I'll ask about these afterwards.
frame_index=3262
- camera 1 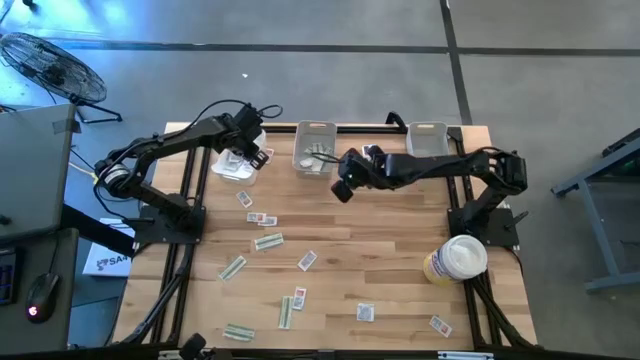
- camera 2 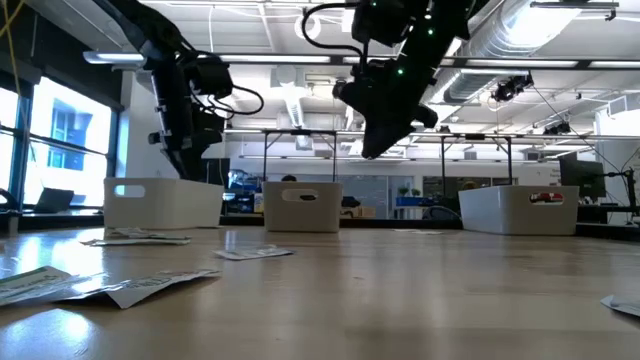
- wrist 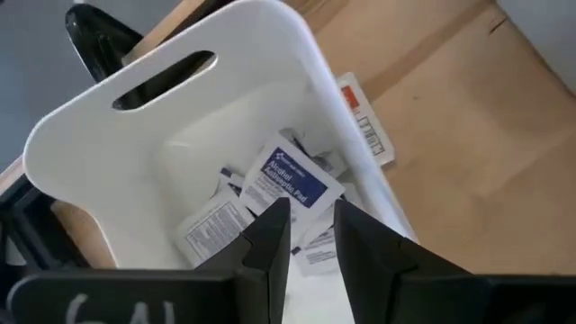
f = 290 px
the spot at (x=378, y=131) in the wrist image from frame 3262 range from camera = 182 mm.
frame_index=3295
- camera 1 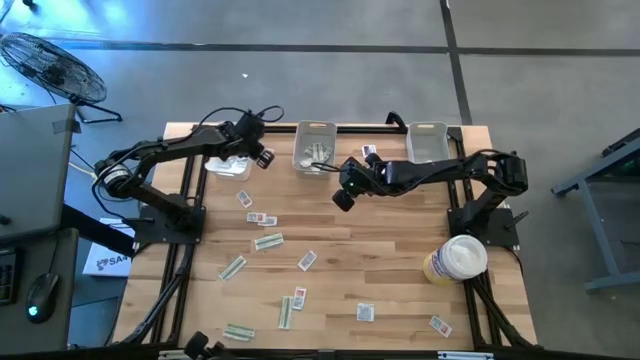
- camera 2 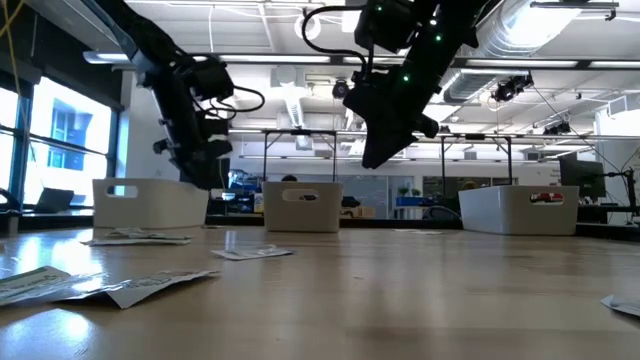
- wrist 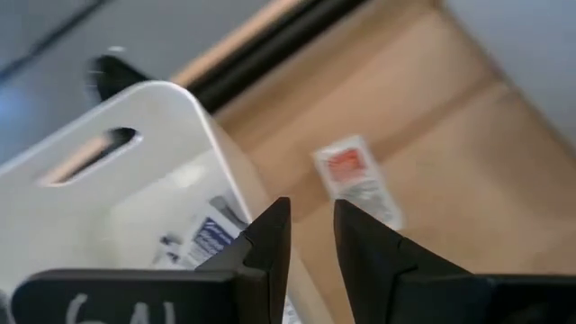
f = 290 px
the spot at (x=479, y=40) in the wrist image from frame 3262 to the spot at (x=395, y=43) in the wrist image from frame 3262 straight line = 49 mm.
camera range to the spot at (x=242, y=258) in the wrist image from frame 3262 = 63 mm.
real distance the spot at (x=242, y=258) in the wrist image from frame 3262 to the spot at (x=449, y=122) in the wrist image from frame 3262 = 163 mm.
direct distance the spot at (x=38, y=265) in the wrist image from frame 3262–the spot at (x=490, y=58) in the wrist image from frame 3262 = 320 mm.
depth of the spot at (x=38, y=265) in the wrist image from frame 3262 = 196 mm.
